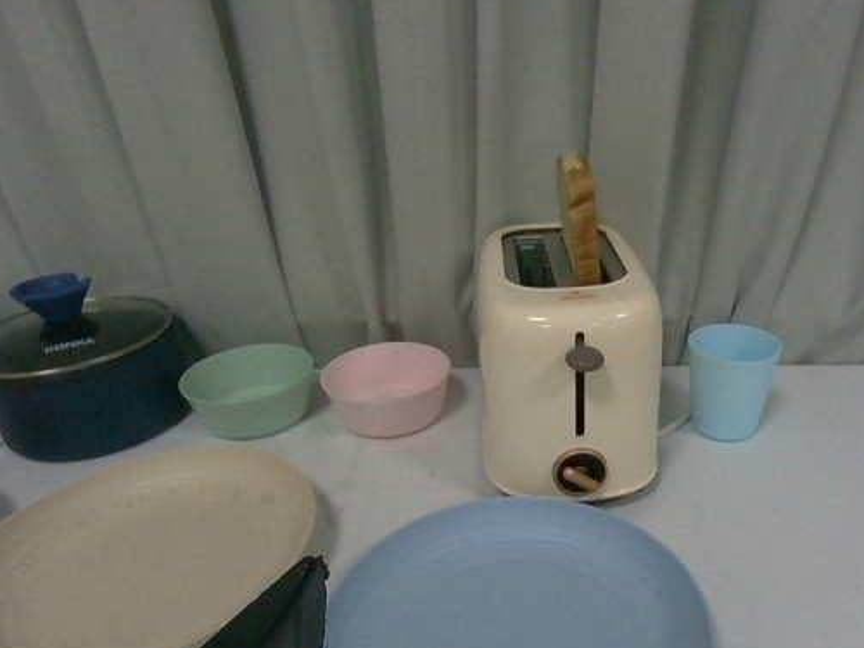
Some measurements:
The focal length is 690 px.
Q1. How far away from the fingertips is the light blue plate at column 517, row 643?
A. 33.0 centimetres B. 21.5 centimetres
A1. A

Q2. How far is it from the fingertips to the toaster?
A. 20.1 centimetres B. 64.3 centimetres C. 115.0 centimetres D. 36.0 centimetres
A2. D

